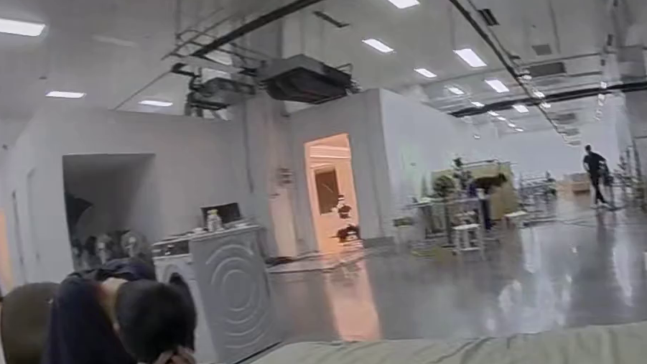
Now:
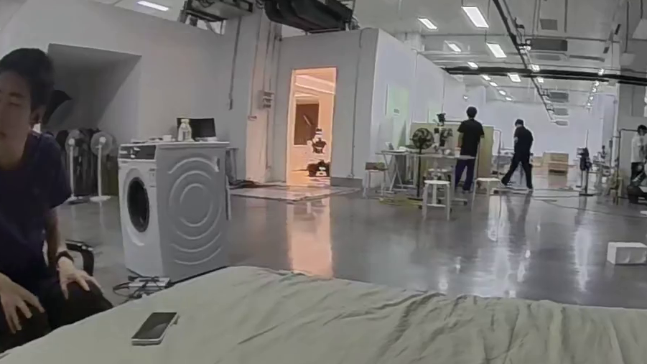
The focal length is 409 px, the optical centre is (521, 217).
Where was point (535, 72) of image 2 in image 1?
[539, 98]
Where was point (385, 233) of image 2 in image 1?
[425, 285]
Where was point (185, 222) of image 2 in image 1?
[230, 308]
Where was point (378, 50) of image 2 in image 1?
[383, 108]
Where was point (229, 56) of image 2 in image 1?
[240, 140]
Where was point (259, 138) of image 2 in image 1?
[285, 214]
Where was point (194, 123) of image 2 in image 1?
[221, 211]
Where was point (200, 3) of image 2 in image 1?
[202, 94]
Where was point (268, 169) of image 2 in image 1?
[300, 242]
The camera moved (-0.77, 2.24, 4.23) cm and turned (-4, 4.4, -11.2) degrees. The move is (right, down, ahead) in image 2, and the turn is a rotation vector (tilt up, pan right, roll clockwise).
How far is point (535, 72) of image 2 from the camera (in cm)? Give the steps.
Same point in image 1: (539, 98)
Lens distortion: small
Corrected for the turn = (539, 98) rotated by (4, -4.4, 11.2) degrees = (534, 70)
Shift in y = 70 − 72 = -2 px, too small to triangulate
Depth ≈ 723.6 cm
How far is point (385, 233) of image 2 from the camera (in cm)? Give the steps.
Same point in image 1: (425, 285)
Lens distortion: small
Corrected for the turn = (425, 285) rotated by (4, -4.4, 11.2) degrees = (383, 234)
Shift in x = 383 − 385 = -2 px, too small to triangulate
Depth ≈ 401.3 cm
